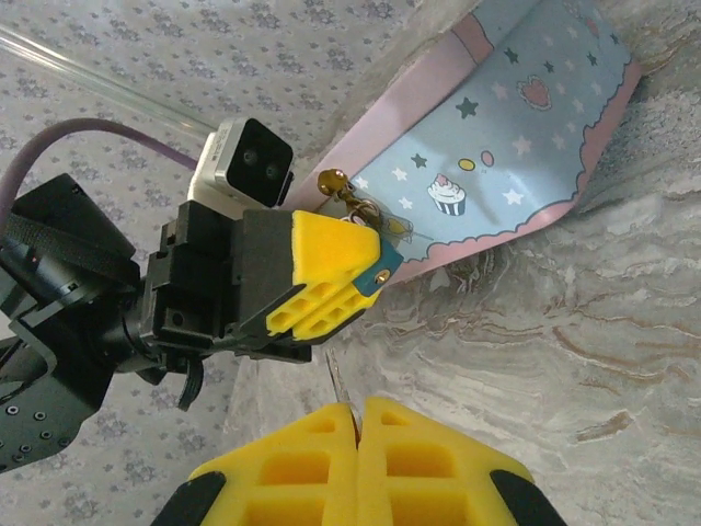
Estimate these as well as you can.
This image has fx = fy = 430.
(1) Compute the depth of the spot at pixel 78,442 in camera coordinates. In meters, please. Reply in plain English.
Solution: From the viewpoint of this photo, the spot at pixel 78,442 is 0.659 meters away.
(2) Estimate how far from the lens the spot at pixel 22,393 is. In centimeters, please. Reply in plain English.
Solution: Along the camera's viewing axis, the spot at pixel 22,393 is 22.9 centimeters out.
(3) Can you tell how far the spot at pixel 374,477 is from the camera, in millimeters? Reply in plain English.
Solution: The range from the camera to the spot at pixel 374,477 is 62 millimeters.
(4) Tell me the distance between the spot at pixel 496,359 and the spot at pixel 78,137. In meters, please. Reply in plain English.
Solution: Taking depth into account, the spot at pixel 496,359 and the spot at pixel 78,137 are 0.854 meters apart.
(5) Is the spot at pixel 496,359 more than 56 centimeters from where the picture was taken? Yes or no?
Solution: No.
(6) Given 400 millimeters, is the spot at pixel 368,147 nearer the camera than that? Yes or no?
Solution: Yes.
